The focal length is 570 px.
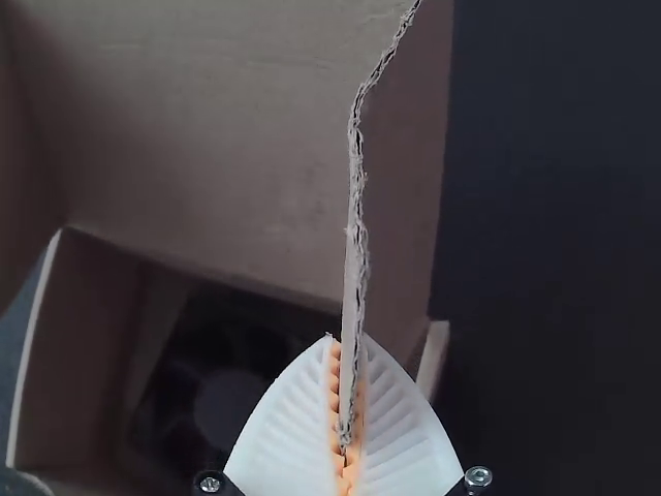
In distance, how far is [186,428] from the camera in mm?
273

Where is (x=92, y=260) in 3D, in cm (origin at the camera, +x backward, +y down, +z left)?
(-25.6, 0.0, 12.1)

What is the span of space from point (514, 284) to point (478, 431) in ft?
0.248

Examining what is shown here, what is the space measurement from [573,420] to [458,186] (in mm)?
137

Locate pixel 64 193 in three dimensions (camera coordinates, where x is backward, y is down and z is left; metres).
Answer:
(-0.220, -0.029, 0.119)

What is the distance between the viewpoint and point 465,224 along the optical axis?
0.945ft

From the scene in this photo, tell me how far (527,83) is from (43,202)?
0.864ft

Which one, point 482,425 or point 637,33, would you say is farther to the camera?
point 637,33

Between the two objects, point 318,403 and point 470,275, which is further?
point 470,275

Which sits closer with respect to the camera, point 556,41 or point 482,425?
point 482,425

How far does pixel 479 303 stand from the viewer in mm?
277

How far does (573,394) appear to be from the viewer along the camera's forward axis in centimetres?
25.5

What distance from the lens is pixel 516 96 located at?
299 millimetres

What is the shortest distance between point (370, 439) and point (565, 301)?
188mm

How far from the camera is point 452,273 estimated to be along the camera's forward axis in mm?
283

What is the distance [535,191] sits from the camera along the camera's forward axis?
28.4 centimetres

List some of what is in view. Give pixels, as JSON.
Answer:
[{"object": "lid", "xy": [238, 124]}]

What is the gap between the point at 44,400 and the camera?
0.232m
